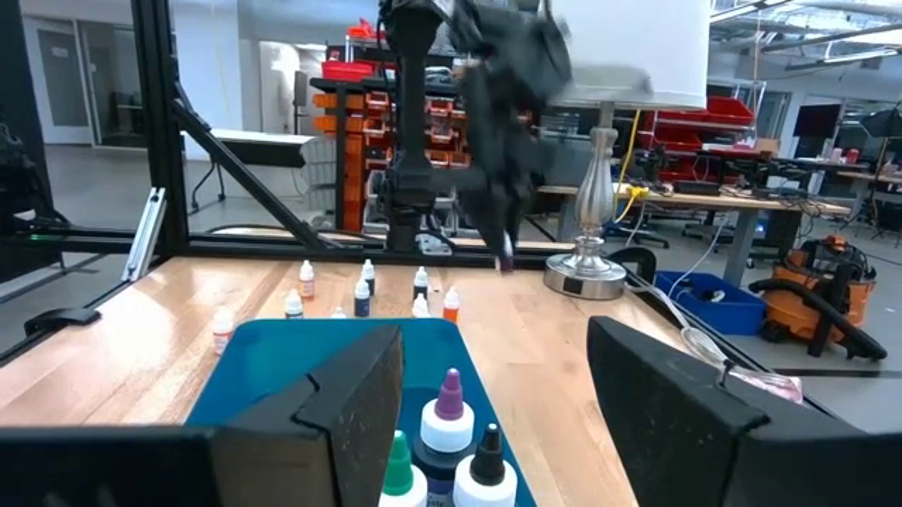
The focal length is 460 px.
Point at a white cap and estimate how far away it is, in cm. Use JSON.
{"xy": [453, 297], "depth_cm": 55.4}
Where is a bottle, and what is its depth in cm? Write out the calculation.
Position in the image: (484, 476)
Edges: (458, 465), (509, 465)
Apparent span = 509 - 458 = 51 px
True span ≈ 2.3 cm
Distance from the camera = focal length * true span / apparent span = 460 * 2.3 / 51 = 20.7 cm
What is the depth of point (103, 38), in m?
4.444
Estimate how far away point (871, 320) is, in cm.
281.2
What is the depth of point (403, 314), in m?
0.585
